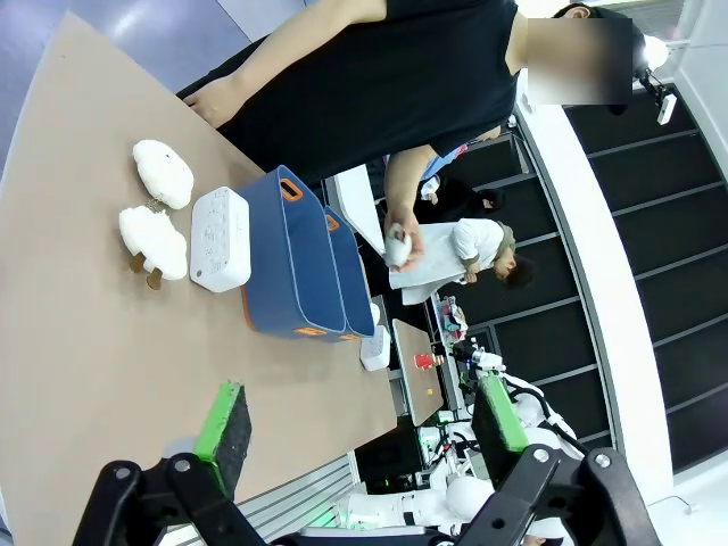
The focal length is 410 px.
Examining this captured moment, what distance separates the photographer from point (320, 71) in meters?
0.736

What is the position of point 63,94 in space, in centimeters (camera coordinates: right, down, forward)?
(-33.1, -20.3, 33.5)

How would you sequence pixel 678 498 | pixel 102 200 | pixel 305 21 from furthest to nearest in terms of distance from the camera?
pixel 678 498 → pixel 305 21 → pixel 102 200

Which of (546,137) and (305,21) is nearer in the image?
(305,21)

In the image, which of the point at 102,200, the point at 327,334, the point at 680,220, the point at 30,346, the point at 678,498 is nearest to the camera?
the point at 30,346

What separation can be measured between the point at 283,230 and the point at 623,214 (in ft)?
15.567

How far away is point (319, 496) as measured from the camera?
920mm

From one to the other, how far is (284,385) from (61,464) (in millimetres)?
432

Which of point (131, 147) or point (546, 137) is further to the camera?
point (546, 137)

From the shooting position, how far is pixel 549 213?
15.591 ft

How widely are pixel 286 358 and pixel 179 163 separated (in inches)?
14.89

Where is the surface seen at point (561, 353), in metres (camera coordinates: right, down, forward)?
(2.280, 0.853, 4.344)

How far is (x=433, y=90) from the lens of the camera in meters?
0.790

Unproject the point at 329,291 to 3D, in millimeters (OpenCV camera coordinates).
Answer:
(-65, 24, 781)

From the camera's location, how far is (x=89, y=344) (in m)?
0.326

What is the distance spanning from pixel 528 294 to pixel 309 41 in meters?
4.543

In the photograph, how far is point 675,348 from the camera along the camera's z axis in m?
3.621

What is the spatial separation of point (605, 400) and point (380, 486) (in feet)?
10.461

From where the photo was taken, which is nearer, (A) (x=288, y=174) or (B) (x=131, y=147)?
(B) (x=131, y=147)

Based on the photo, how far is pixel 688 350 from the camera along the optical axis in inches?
139.52

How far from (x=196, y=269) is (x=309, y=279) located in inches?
12.26

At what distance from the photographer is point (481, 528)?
0.241 ft

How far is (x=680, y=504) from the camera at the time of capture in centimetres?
288.0
